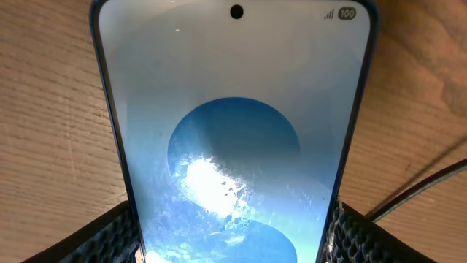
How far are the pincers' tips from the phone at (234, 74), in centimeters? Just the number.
5.7
